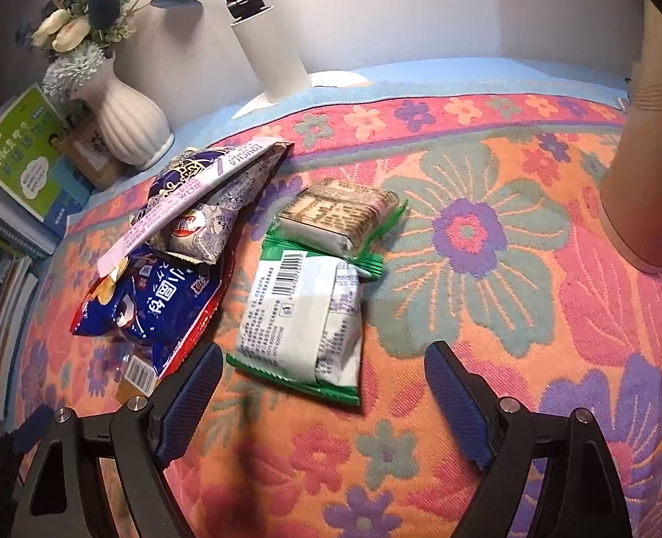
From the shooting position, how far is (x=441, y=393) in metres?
0.096

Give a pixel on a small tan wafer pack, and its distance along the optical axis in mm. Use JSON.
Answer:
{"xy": [339, 213], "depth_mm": 139}

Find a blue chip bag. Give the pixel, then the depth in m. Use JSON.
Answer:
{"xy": [151, 303], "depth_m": 0.138}

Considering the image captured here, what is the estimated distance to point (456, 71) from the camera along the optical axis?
0.789ft

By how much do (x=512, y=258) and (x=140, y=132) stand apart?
411 mm

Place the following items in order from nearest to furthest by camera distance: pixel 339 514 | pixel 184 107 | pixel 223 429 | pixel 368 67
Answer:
1. pixel 339 514
2. pixel 223 429
3. pixel 368 67
4. pixel 184 107

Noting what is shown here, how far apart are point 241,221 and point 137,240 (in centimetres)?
7.7

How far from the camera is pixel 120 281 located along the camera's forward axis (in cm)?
14.3

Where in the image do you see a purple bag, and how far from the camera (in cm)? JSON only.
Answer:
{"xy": [208, 199], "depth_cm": 16.1}

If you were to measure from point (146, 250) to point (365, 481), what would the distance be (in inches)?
7.04

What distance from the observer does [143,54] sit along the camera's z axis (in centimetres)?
25.4

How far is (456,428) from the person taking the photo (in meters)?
0.079

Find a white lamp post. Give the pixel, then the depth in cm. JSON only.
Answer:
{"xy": [270, 42], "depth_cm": 20.7}

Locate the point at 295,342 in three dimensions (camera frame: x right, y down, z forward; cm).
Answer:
(-1.5, 3.1, 12.1)

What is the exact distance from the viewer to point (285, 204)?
0.622ft

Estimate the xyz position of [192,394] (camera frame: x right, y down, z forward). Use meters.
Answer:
(-0.045, 0.042, 0.082)

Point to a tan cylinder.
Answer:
(655, 147)

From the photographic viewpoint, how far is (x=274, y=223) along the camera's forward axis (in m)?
0.152

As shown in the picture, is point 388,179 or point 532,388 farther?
point 388,179

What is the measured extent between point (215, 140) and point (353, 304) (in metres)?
0.203

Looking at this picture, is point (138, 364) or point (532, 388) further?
point (138, 364)

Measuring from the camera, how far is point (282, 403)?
0.413 ft

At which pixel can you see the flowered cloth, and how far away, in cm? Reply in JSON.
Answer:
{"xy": [488, 289], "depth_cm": 12.2}
